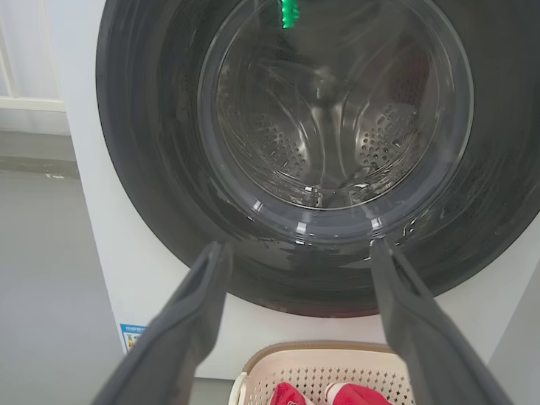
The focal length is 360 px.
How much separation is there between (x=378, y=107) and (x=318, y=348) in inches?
13.36

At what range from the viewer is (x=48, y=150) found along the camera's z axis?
1.23m

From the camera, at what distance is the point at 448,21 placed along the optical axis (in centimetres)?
30.7

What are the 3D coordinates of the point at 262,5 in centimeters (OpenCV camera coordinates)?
(-0.7, -18.9, 33.9)

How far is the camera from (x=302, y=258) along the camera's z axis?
443 mm

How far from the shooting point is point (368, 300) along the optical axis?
43.0 cm

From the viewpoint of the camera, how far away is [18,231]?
0.99m

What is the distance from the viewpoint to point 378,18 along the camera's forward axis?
1.097 feet

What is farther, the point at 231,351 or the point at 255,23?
the point at 231,351

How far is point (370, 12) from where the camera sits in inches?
13.08

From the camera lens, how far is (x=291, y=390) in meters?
0.51

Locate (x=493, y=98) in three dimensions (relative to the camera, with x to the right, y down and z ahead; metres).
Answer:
(0.213, -0.099, 0.324)

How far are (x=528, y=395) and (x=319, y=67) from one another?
0.64 m

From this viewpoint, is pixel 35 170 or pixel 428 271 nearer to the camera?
pixel 428 271

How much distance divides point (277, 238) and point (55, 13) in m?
0.33

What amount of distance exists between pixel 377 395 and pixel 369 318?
0.315 feet

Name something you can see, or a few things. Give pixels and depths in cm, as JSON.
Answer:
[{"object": "washing machine door", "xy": [337, 97], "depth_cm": 40.0}]

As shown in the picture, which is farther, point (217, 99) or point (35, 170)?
point (35, 170)
